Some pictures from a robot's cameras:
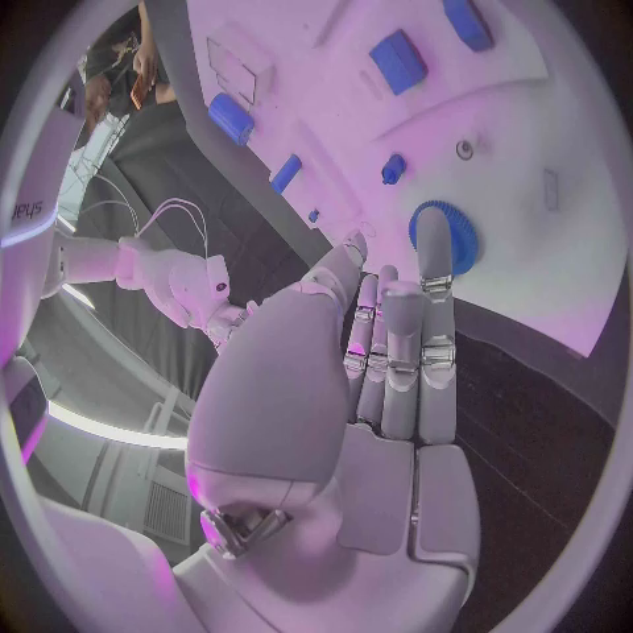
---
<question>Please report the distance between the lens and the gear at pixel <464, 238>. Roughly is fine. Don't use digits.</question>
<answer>four inches</answer>
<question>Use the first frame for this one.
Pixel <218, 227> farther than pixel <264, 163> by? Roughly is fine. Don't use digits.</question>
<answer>twenty-five inches</answer>
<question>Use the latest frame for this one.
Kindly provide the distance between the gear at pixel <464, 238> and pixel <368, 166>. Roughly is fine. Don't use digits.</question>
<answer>four inches</answer>
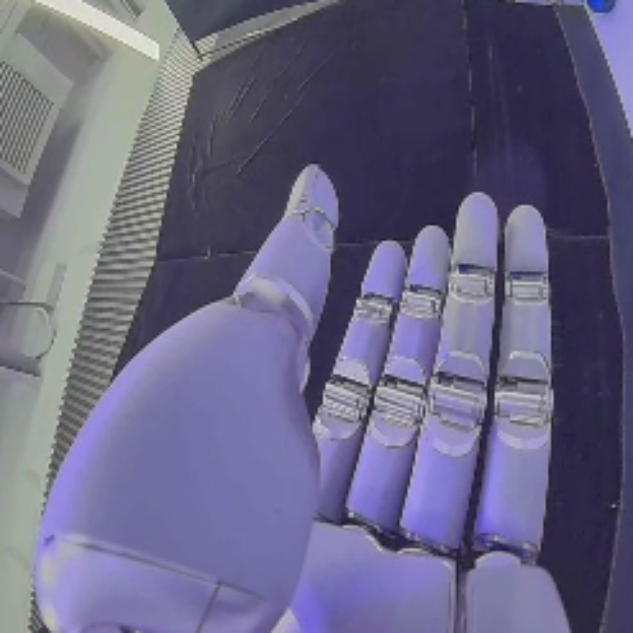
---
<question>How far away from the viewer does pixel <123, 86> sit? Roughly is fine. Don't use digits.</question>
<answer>sixty-six inches</answer>
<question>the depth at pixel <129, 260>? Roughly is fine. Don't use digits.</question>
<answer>fifty inches</answer>
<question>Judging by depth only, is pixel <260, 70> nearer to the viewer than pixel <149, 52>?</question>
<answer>yes</answer>
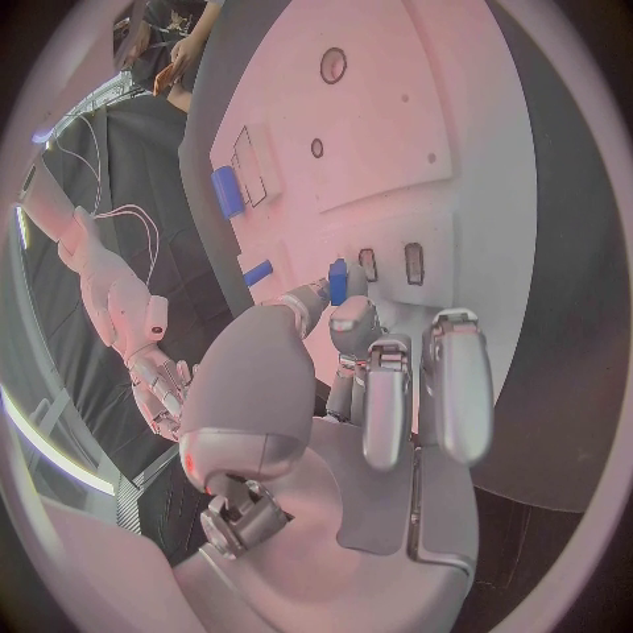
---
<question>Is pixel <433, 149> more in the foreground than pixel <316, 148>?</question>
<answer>yes</answer>
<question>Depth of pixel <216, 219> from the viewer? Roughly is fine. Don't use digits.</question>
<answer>fourteen inches</answer>
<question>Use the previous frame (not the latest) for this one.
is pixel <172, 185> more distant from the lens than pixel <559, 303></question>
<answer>yes</answer>
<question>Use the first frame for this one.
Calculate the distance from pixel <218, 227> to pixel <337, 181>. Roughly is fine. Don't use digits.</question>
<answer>thirty-eight inches</answer>
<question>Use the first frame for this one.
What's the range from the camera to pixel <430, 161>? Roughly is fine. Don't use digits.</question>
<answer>three inches</answer>
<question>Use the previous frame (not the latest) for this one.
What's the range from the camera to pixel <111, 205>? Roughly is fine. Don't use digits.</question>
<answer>fifty-eight inches</answer>
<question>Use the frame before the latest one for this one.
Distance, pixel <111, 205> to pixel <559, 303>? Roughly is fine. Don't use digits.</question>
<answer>sixty-nine inches</answer>
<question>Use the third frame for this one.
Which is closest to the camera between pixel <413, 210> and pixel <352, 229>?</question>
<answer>pixel <413, 210></answer>
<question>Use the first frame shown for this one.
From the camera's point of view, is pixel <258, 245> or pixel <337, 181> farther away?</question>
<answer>pixel <258, 245></answer>
